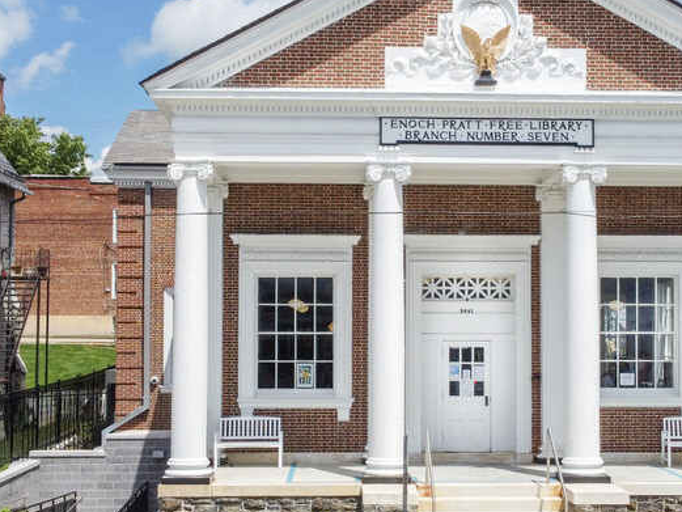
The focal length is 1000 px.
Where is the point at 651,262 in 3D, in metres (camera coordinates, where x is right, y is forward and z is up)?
(5.41, 17.07, -0.11)

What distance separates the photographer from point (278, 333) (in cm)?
1738

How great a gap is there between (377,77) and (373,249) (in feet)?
8.33

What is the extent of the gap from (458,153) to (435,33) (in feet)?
6.05

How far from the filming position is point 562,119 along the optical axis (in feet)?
47.9

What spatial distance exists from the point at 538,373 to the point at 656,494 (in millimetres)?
3545

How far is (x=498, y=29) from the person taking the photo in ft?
48.1

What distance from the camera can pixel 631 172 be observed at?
15750 millimetres

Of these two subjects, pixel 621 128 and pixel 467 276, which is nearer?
pixel 621 128

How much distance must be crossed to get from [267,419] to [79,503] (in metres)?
4.45

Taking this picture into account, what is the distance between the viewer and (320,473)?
15526 millimetres

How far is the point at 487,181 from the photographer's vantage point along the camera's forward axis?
16.9 m

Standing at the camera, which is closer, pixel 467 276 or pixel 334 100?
pixel 334 100

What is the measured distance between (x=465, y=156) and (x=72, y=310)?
3229cm

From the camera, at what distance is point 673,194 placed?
674 inches

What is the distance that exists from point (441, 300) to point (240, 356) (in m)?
3.56

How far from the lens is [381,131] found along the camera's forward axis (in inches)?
578

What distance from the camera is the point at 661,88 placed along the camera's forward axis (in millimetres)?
14649

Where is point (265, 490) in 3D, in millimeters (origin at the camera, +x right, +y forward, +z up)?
(-1061, 14213, -3305)

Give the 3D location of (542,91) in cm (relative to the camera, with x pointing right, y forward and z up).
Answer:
(296, 1460, 243)

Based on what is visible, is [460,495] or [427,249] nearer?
[460,495]
